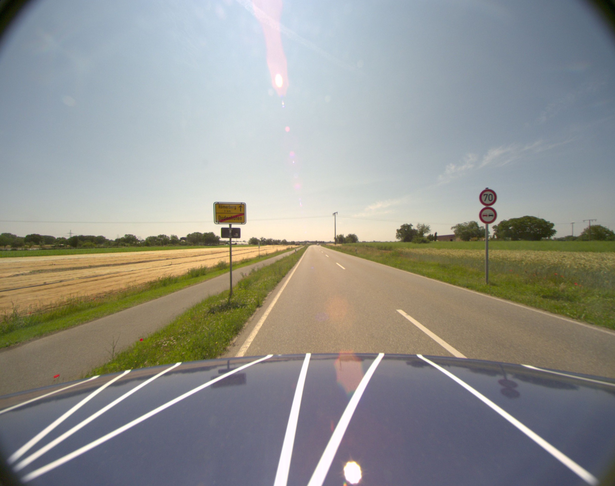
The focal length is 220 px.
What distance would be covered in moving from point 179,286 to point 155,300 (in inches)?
106

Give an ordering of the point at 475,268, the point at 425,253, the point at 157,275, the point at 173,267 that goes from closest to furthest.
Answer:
1. the point at 475,268
2. the point at 425,253
3. the point at 157,275
4. the point at 173,267

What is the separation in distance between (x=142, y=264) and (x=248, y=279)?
1186 inches

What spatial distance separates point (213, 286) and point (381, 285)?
8150mm

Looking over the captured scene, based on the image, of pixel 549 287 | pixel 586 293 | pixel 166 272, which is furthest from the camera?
pixel 166 272

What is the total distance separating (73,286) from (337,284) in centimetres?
1786

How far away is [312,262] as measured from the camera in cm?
1852

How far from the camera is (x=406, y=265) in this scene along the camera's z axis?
579 inches

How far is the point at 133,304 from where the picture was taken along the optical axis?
7.63 metres

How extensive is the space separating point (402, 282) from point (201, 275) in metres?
11.8

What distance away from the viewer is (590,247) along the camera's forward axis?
60.3 feet

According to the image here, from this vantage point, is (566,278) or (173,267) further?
(173,267)

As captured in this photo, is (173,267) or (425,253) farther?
(173,267)

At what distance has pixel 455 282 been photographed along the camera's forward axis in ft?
28.5

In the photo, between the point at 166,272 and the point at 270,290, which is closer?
the point at 270,290

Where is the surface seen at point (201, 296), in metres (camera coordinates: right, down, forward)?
(-4.32, 2.19, 8.85)

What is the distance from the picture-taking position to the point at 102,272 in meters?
21.9

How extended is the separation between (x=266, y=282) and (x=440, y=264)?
10.8 metres

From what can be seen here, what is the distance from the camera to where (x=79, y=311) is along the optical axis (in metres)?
6.71

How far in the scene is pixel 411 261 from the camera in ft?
53.0

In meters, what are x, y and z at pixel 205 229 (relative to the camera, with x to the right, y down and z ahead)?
(-3.00, -0.40, 6.41)

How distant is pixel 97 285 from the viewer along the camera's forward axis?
14.4 metres

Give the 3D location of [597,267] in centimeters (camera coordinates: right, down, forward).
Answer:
(883, 75, 652)
